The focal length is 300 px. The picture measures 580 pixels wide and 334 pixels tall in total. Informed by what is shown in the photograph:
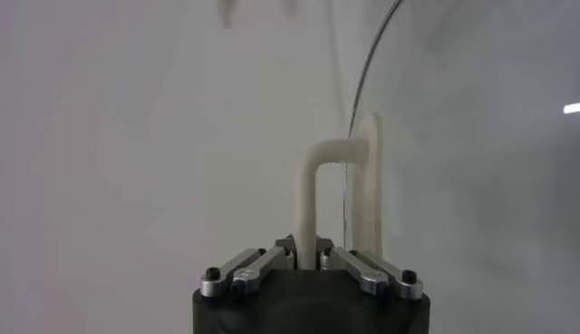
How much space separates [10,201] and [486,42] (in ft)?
2.352

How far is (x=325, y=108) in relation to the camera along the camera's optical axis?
576 millimetres

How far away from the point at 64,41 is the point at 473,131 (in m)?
0.654

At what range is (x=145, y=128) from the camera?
21.29 inches

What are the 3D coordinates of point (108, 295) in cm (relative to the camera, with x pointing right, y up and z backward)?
(-32.6, -22.1, -53.1)

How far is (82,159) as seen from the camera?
0.526m

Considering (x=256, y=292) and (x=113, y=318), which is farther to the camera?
(x=113, y=318)

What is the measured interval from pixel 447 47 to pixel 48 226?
2.167 feet

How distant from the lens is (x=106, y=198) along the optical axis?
1.742ft

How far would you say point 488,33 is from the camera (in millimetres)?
253

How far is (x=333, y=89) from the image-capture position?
22.78 inches

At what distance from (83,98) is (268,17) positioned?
368 mm

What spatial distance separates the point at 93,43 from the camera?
1.747 ft

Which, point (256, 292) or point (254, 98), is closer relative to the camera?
point (256, 292)

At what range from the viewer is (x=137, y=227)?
53.7cm

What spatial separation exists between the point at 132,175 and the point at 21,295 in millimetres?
274

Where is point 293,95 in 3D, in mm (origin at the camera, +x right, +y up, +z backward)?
(6, 145, -572)

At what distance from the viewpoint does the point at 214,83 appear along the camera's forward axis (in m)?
0.557

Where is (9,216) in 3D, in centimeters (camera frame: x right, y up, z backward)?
(-48.2, -7.6, -50.9)

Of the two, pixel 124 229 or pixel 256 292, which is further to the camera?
pixel 124 229

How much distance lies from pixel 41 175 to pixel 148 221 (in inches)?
7.75
